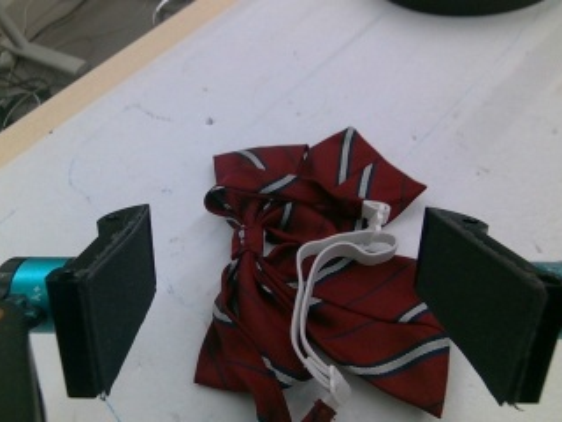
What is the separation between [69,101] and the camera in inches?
12.18

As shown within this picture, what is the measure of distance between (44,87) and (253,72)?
1.410m

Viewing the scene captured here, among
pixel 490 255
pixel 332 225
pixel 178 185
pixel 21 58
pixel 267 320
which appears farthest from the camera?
pixel 21 58

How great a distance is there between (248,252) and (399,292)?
0.070 m

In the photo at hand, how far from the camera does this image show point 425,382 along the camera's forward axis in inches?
5.85

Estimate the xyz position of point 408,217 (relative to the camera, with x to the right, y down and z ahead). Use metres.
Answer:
(0.064, 0.003, 0.199)

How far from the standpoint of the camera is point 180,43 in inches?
11.95

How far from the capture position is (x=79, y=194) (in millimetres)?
230

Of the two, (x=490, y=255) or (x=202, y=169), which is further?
(x=202, y=169)

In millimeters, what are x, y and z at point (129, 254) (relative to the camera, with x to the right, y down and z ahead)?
(-34, 10, 83)

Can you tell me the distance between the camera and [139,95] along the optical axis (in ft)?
0.897

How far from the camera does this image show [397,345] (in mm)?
160

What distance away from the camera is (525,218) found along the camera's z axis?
192mm

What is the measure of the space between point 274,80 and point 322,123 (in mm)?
55

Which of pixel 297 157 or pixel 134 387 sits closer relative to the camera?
pixel 134 387

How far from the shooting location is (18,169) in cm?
24.6

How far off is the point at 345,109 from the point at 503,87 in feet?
0.307
